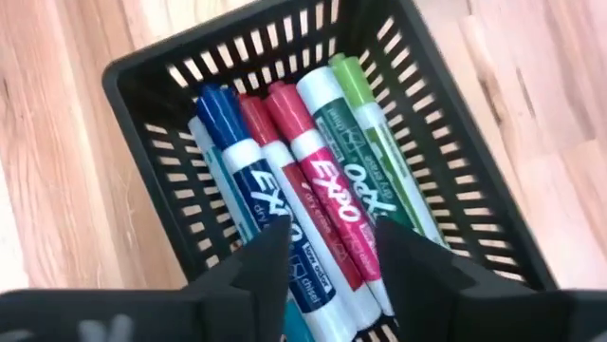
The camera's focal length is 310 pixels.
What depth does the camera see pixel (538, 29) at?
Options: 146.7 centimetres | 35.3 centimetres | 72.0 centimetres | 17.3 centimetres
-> 17.3 centimetres
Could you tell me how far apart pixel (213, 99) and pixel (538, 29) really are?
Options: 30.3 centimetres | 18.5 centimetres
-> 18.5 centimetres
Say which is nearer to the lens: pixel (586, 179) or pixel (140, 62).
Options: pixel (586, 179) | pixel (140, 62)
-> pixel (140, 62)
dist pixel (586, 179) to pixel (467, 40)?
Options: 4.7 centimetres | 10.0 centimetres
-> 10.0 centimetres
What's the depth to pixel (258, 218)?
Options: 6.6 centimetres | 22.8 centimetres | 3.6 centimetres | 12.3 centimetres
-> 12.3 centimetres
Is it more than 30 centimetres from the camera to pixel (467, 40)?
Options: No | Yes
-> No
